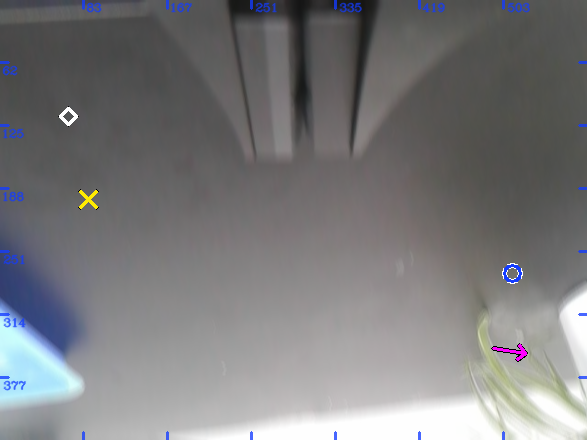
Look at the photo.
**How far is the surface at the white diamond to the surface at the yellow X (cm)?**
6.8 centimetres.

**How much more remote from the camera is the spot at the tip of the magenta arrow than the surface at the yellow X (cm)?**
35.4 centimetres.

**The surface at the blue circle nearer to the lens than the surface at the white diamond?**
No.

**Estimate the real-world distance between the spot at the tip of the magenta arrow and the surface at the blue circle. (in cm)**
26.7 centimetres.

